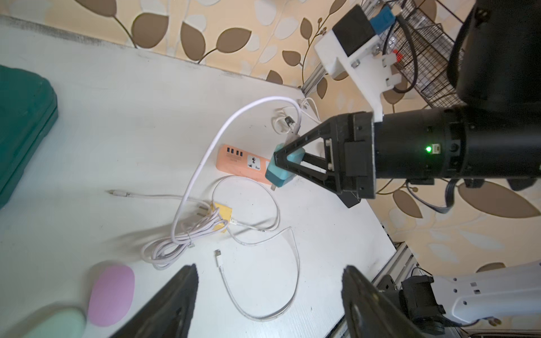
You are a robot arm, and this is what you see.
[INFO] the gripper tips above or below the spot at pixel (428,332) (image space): above
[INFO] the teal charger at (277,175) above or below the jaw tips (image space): above
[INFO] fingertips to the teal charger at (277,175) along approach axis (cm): 14.1
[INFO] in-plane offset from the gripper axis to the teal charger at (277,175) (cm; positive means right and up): +1.0, -2.4
